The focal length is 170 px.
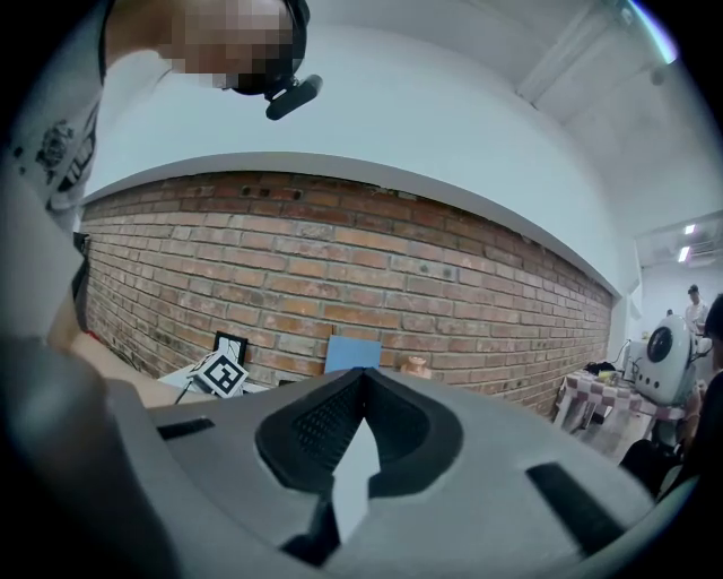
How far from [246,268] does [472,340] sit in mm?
787

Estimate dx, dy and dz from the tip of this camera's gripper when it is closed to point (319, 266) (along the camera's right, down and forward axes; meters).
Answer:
(-0.122, -0.110, 0.389)

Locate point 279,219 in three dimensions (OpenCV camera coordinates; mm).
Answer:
(-264, -209, 492)

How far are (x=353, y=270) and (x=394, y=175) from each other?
300mm

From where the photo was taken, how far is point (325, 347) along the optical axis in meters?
0.476

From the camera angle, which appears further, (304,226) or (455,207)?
(455,207)

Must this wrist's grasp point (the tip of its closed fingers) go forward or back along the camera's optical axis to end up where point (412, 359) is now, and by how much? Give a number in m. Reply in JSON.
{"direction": "forward", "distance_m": 0.310}

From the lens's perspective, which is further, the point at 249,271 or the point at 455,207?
the point at 455,207

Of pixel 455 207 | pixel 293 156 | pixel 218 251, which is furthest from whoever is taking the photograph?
pixel 455 207

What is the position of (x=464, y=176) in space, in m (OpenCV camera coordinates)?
(0.304, -0.323, 0.412)

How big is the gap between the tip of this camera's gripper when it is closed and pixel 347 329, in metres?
0.389

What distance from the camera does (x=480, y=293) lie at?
53.7cm

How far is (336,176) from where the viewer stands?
0.468 meters

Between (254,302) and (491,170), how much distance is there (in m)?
0.886

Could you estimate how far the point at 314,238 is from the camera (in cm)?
50.0

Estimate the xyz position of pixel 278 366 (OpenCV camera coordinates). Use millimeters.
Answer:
(-254, 246, 456)

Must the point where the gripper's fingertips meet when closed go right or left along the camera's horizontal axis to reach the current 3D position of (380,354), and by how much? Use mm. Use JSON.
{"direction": "right", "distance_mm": 56}

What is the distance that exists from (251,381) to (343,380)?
0.548 meters

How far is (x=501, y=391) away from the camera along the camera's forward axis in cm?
51.3

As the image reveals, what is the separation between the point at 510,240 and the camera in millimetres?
568

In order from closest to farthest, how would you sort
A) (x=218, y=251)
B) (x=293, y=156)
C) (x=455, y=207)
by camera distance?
(x=293, y=156) → (x=218, y=251) → (x=455, y=207)

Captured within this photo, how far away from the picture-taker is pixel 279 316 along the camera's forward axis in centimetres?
47.1

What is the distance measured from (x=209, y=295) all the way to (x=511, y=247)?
1141mm

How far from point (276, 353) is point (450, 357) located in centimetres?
55.4

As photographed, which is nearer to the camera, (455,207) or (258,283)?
(258,283)

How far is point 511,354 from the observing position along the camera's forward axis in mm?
531

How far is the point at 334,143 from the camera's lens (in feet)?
1.247
